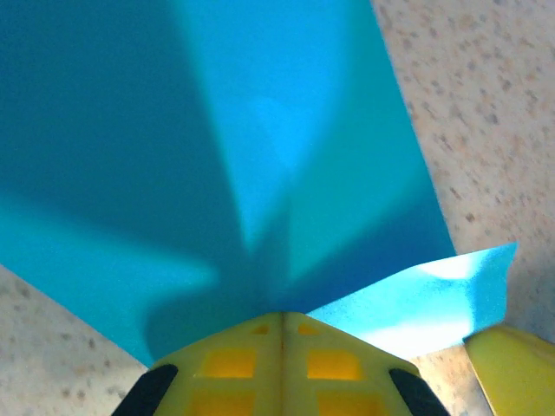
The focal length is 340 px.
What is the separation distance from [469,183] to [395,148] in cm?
4.3

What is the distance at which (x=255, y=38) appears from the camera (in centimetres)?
7.4

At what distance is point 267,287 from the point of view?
0.091 meters

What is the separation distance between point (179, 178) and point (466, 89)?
9.7cm

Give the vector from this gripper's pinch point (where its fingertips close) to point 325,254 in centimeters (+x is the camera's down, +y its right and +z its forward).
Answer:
(-2.1, 1.3, 0.5)

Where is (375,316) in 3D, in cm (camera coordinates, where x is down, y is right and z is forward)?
(3.8, 3.4, 11.6)

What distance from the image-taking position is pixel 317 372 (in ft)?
0.236

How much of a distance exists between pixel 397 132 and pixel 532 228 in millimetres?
98

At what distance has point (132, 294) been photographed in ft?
0.259

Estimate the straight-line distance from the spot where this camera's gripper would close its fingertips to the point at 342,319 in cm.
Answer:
2.6

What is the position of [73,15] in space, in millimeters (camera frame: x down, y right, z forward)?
(-35, -38, 62)

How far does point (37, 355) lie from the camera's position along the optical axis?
7.6 centimetres

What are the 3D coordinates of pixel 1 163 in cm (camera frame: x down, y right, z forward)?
(-0.8, -5.2, 6.2)

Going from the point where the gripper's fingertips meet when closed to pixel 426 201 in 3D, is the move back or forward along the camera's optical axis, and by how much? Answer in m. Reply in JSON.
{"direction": "forward", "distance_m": 0.021}

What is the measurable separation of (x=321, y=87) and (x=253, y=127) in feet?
0.067

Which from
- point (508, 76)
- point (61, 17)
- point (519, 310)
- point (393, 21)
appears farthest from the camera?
point (519, 310)

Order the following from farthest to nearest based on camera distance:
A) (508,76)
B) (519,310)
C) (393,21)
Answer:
(519,310) → (508,76) → (393,21)

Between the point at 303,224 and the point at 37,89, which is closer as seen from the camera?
the point at 37,89

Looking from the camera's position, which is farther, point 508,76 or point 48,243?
point 508,76

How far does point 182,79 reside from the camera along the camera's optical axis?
0.227ft

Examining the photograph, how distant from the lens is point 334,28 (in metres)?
0.082

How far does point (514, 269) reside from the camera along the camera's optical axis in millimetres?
152

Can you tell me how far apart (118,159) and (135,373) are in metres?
0.057

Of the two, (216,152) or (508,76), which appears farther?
(508,76)

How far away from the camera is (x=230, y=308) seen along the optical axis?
0.087 metres

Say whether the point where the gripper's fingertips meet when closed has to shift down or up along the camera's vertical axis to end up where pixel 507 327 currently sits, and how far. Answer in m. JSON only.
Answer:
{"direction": "down", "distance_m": 0.019}
